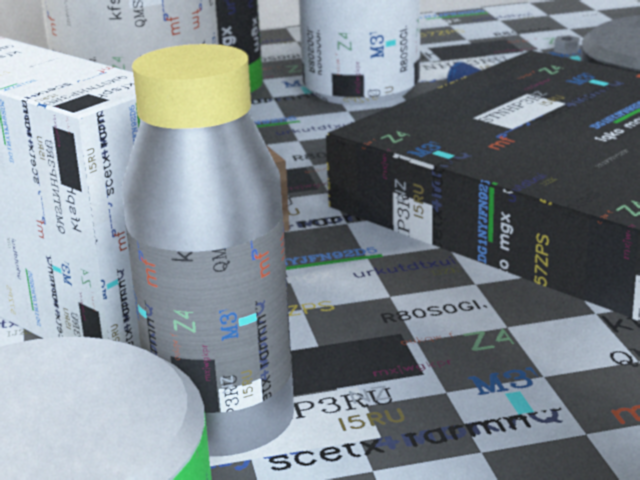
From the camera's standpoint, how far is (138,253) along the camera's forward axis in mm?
319

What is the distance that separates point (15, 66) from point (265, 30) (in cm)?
35.4

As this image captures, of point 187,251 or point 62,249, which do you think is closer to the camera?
point 187,251

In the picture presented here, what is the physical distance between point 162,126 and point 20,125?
3.10 inches

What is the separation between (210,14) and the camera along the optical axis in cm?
52.6

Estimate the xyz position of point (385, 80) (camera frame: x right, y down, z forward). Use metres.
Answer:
(0.032, -0.079, 0.589)

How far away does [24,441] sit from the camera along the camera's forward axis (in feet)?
0.948

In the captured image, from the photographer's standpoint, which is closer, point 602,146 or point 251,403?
point 251,403

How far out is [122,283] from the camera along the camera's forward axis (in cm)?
37.2

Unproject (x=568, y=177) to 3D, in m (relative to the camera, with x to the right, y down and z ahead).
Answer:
(0.089, -0.022, 0.426)

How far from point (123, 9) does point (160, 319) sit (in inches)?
8.36

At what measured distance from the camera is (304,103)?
60.5 cm

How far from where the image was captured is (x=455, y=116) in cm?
48.6

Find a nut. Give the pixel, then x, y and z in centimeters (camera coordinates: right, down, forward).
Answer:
(566, 44), at (13.6, -10.8, 65.7)

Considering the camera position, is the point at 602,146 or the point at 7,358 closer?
the point at 7,358

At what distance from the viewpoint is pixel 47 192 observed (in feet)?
1.203

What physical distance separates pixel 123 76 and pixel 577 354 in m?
0.168

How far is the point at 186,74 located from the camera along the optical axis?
11.81 inches
